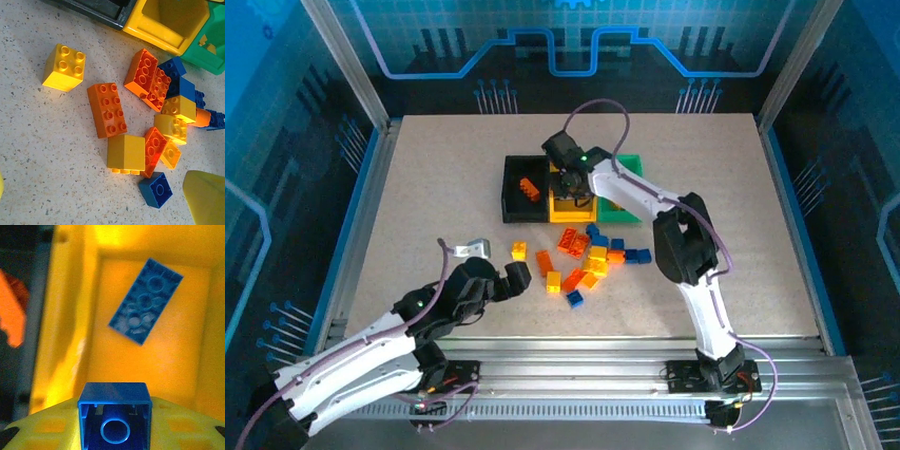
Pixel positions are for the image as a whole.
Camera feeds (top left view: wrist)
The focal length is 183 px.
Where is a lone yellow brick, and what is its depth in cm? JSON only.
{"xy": [63, 67], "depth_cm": 17.3}
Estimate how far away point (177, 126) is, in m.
0.271
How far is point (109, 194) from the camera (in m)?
0.214
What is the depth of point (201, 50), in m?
0.304
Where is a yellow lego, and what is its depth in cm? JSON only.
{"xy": [126, 153], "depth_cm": 19.9}
